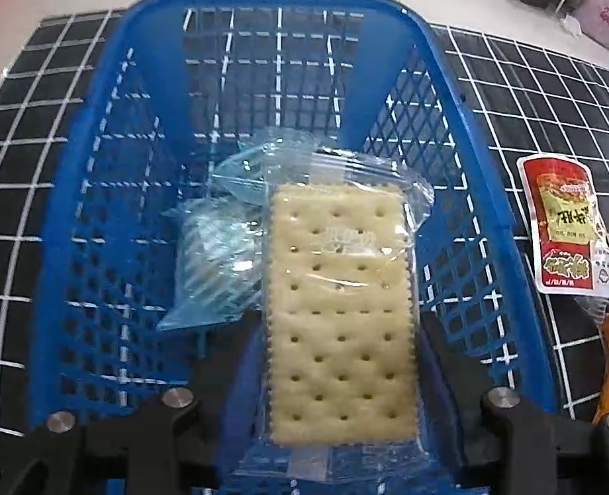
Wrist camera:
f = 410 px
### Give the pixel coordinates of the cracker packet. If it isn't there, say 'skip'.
340,319

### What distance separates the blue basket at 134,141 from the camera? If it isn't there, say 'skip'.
201 millimeters.

